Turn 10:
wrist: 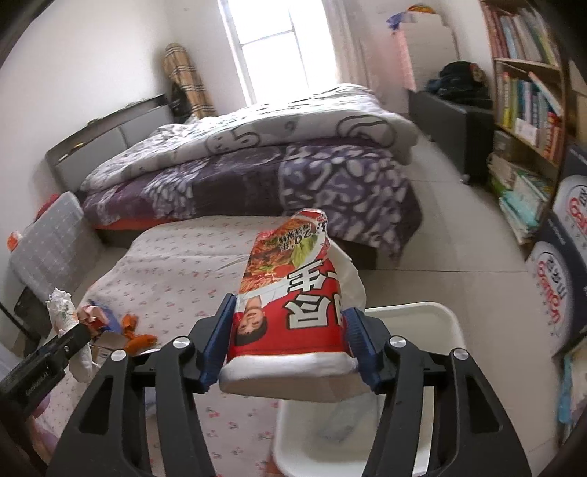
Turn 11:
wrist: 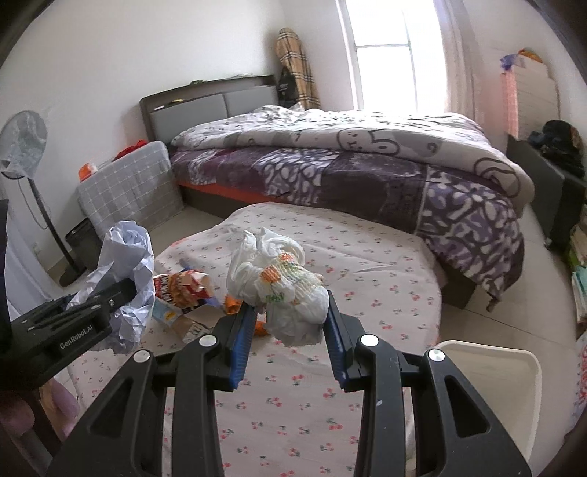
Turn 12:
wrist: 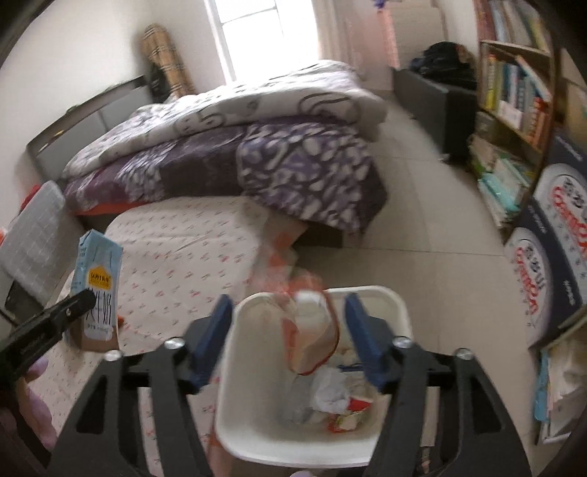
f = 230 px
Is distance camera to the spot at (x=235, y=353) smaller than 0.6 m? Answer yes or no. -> yes
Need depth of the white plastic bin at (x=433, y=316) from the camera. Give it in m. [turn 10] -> Around 0.253 m.
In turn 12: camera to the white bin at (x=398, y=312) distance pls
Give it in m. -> Its depth is about 0.251 m.
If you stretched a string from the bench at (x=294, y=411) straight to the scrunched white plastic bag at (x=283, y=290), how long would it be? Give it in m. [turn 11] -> It comes to 0.211 m.
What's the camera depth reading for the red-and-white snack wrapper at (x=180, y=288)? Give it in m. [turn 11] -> About 0.279 m.
